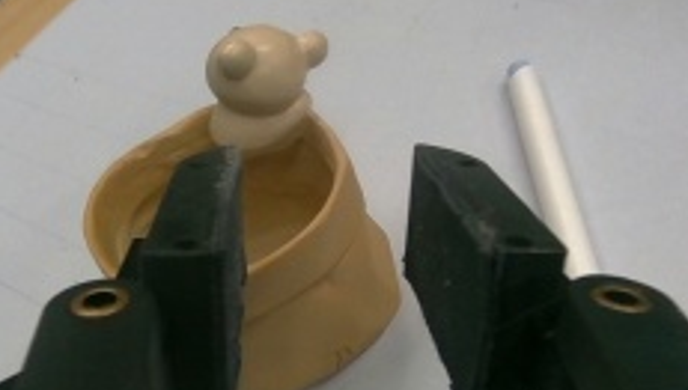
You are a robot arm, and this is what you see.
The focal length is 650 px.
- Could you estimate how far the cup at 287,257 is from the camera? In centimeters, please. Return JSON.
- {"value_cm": 16.6}
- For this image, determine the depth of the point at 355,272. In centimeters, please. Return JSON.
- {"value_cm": 19.3}
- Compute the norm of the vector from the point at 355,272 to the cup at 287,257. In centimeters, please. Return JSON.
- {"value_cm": 3.3}
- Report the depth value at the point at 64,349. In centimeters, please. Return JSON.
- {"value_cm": 6.6}
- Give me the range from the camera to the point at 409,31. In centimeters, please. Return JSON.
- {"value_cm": 33.1}
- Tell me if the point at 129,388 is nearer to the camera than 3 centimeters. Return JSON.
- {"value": false}
